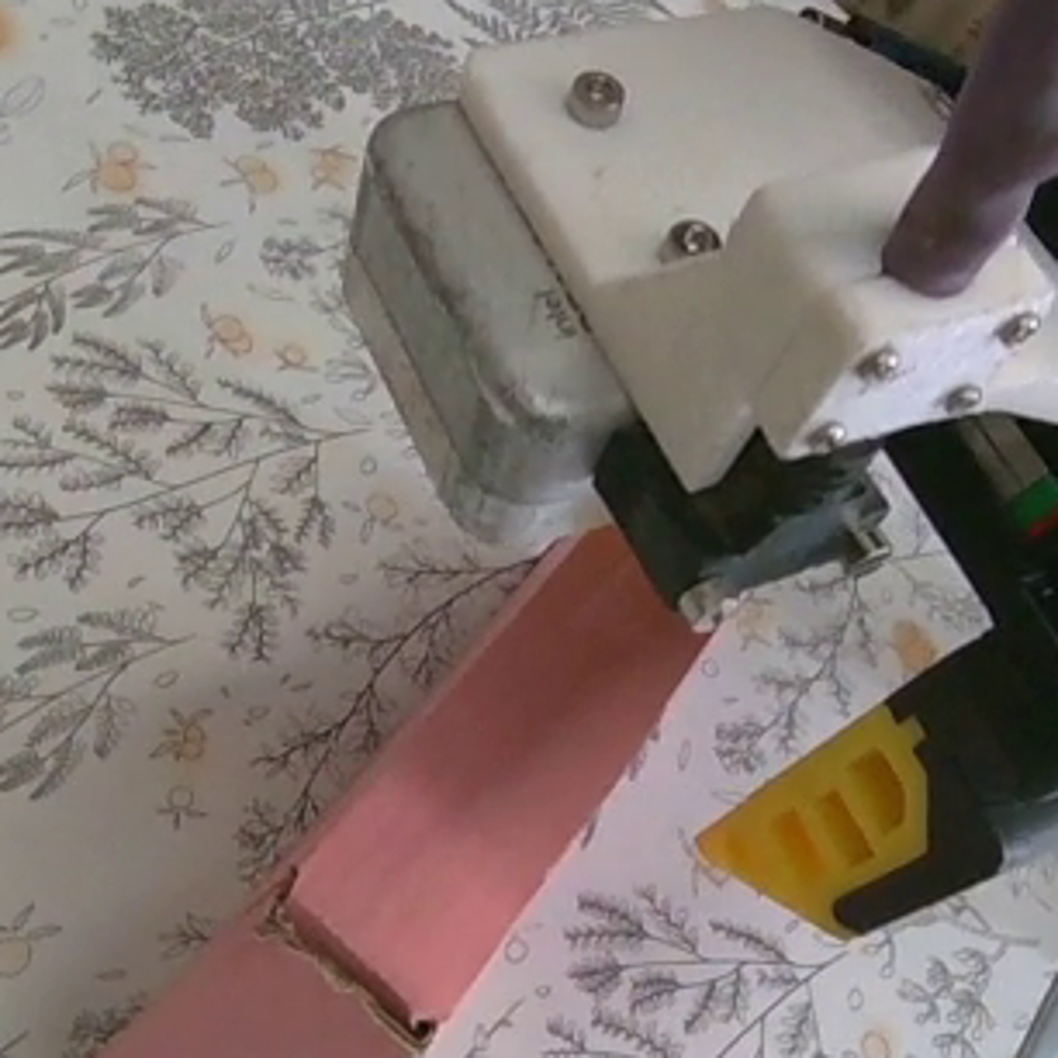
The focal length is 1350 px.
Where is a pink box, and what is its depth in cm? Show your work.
Position in the image: (344, 969)
Edges: (330, 810), (491, 957)
Apparent size = sqrt((491 - 330)^2 + (957 - 810)^2) = 218 px
Actual size ≈ 3.0 cm
Depth = focal length * actual size / apparent size = 1350 * 3.0 / 218 = 18.6 cm
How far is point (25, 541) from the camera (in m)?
0.329
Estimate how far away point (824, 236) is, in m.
0.119
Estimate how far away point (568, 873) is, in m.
0.351
